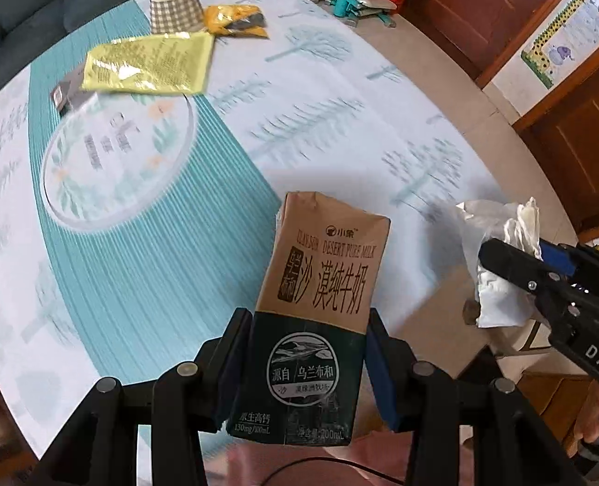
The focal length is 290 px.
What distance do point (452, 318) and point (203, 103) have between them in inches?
40.48

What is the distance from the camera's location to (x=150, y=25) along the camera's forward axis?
28.6 centimetres

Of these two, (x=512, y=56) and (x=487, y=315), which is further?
(x=512, y=56)

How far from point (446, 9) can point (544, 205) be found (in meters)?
1.425

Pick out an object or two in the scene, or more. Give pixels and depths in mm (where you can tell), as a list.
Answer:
- small grey box (71, 93)
- checked paper cup (174, 5)
- cabinet (593, 142)
- table (129, 271): 212 mm
- orange snack wrapper (236, 21): 269 mm
- yellow flat packet (152, 65): 232 mm

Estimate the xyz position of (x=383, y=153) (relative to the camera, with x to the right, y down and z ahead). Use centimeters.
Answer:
(8.4, -9.0, 27.1)

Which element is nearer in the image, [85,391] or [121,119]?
[85,391]

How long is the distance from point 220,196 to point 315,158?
3.71 inches

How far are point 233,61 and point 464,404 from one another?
1.184 feet

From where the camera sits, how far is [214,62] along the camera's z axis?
0.907ft

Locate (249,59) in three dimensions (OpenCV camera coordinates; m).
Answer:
(-0.060, -0.215, 0.283)

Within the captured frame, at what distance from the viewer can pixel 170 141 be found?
0.245 metres

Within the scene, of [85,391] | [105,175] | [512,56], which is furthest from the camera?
[512,56]

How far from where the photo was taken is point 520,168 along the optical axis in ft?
3.967

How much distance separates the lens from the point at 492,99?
1.304 meters

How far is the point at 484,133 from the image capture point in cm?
121.8

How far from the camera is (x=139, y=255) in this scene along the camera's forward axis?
0.216 meters

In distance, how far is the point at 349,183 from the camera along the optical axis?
25.7cm
